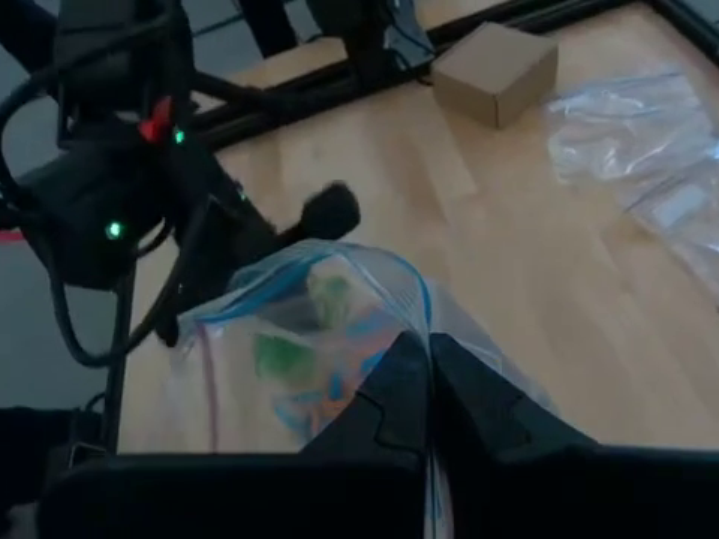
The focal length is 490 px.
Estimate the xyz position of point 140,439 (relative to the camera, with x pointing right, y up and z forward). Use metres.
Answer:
(-0.213, -0.165, 0.475)

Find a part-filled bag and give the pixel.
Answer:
(313, 333)

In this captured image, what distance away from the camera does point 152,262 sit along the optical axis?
60.4cm

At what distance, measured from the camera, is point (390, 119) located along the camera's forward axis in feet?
2.054

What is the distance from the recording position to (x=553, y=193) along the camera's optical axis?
49.2cm

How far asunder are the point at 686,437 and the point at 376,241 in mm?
322

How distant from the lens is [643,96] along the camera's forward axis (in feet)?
1.729

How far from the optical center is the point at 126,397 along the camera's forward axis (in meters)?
0.506

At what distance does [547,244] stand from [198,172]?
32.0 cm

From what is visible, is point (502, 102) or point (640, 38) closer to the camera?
point (502, 102)

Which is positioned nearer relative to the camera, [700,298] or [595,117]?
[700,298]

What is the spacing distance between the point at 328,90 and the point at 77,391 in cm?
121.2

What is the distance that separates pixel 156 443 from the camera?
467 millimetres

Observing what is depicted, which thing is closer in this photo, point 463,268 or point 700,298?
point 700,298

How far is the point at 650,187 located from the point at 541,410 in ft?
1.564

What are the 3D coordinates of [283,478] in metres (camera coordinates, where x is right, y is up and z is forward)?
(-0.006, -0.015, 0.036)

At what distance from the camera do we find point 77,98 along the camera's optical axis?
306 mm

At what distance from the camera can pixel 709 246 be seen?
0.412 meters
